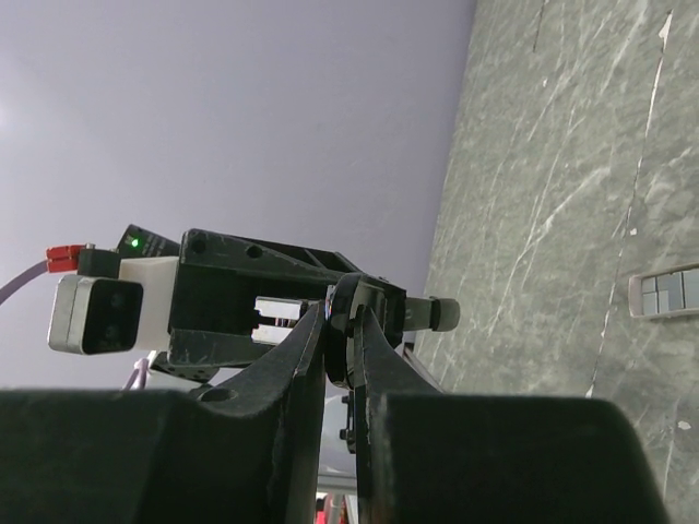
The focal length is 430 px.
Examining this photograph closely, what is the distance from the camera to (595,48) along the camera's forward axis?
0.419 metres

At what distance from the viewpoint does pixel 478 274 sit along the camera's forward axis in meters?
0.607

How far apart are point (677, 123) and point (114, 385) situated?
0.935 meters

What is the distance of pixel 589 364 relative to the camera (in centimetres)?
35.7

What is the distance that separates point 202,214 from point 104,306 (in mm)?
623

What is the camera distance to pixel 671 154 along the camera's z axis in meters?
0.309

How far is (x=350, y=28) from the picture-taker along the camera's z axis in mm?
836

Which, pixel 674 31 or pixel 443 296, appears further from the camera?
pixel 443 296

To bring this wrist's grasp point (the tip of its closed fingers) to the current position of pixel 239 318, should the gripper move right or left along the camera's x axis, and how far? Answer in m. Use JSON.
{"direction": "left", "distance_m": 0.068}

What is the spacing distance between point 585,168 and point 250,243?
0.325m

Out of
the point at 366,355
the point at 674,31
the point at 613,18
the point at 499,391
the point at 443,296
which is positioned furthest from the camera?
the point at 443,296

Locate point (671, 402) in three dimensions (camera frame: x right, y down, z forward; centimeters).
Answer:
(20.4, 9.3, 27.6)

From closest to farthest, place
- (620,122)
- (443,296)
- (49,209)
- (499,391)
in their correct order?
(620,122) < (499,391) < (443,296) < (49,209)

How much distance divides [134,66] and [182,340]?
75.0 cm

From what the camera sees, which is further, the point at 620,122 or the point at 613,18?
the point at 613,18

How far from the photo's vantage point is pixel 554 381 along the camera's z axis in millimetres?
398

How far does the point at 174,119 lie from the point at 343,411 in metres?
0.618

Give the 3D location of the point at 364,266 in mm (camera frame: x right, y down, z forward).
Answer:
(14, 15, 867)

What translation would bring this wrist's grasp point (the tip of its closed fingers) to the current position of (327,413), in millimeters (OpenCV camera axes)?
(-35, 186, 423)

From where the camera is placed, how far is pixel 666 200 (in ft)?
1.006

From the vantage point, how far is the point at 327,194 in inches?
33.48

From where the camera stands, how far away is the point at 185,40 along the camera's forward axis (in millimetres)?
801

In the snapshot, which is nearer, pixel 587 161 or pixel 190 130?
pixel 587 161

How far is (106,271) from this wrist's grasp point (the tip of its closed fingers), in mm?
164

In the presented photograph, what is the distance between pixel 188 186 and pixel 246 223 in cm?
12.9

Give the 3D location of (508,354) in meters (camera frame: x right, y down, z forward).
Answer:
(0.173, 0.108, 0.491)

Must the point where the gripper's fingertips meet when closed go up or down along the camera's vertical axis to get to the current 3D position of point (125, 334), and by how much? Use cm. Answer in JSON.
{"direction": "down", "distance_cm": 2.5}
